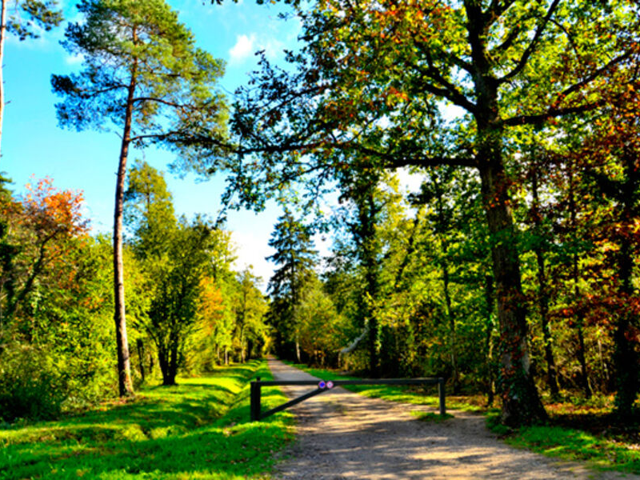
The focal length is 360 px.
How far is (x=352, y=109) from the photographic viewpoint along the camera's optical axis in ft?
25.7

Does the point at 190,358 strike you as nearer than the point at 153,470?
No

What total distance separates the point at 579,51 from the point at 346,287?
18.7 m

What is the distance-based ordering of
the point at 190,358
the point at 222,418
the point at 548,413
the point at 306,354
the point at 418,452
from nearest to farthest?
the point at 418,452, the point at 548,413, the point at 222,418, the point at 190,358, the point at 306,354

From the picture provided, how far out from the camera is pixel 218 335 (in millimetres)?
32414

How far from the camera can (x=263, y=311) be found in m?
56.5

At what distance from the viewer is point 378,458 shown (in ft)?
22.4

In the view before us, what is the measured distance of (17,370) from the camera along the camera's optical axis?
10.5m

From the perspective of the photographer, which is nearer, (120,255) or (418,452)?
(418,452)

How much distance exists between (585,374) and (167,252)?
21.2m

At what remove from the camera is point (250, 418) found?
11.1 meters

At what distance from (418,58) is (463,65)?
10.3ft

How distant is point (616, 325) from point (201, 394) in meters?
16.5

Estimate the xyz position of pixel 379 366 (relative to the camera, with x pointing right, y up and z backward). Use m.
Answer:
(4.37, -9.24, -26.48)

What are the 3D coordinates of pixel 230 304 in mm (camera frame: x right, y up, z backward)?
(-9807, -7099, -39791)

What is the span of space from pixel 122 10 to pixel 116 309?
1190 cm

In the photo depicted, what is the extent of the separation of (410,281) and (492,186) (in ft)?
35.3

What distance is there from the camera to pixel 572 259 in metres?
9.06

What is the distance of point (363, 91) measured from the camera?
764cm

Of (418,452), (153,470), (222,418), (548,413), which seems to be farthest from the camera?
(222,418)

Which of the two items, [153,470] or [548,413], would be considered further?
[548,413]

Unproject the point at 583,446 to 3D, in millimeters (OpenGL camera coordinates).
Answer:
(4944, -3865, -6774)

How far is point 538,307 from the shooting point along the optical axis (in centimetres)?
1200
